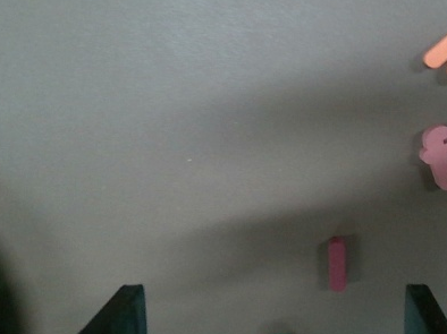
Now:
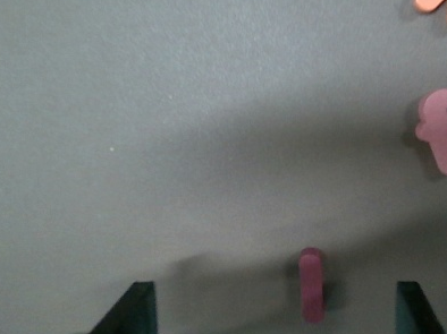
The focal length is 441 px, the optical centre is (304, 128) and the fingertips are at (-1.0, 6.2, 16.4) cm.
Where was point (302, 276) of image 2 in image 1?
[330, 259]
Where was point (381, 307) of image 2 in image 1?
[388, 281]
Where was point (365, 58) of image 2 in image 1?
[384, 97]
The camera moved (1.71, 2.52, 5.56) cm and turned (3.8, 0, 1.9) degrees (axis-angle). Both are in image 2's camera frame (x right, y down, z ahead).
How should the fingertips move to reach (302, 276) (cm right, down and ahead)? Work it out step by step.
In image 1: (330, 259)
Lens distortion: small
Corrected for the turn = (330, 259) rotated by (-3.8, 0, -1.9) degrees = (335, 291)
Disparity in x = 335 - 302 = 33 px
Pixels from centre = 335 - 304 = 31 px
Depth = (focal length * move right - pixels from centre * move ahead) / disparity = (441 * 1.71 - 31 * 5.56) / 33 = (754.11 - 172.36) / 33 = 581.75 / 33 = 17.6 cm
Right of the camera = (x - centre x) * depth / focal length = (302 - 304) * 17.6 / 441 = -0.1 cm
Down from the camera = (y - centre y) * depth / focal length = (276 - 128) * 17.6 / 441 = 5.9 cm
Offset = (right, down, depth) - fingertips = (-0.1, 5.9, 17.6) - (-1.0, 6.2, 16.4) = (0.9, -0.3, 1.2) cm
Is that point where the fingertips would close? maybe
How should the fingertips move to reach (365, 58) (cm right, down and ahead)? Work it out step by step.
In image 1: (384, 97)
Lens distortion: small
Corrected for the turn = (384, 97) rotated by (-3.8, 0, -1.9) degrees = (383, 124)
Disparity in y = 124 - 58 = 66 px
Pixels from centre = 124 - 128 = -4 px
Depth = (focal length * move down - pixels from centre * move ahead) / disparity = (441 * 2.52 - (-4) * 5.56) / 66 = (1111.32 - (-22.24)) / 66 = 1133.56 / 66 = 17.2 cm
Right of the camera = (x - centre x) * depth / focal length = (365 - 304) * 17.2 / 441 = 2.4 cm
Down from the camera = (y - centre y) * depth / focal length = (58 - 128) * 17.2 / 441 = -2.7 cm
Offset = (right, down, depth) - fingertips = (2.4, -2.7, 17.2) - (-1.0, 6.2, 16.4) = (3.4, -8.9, 0.8) cm
Is that point where the fingertips would close? no
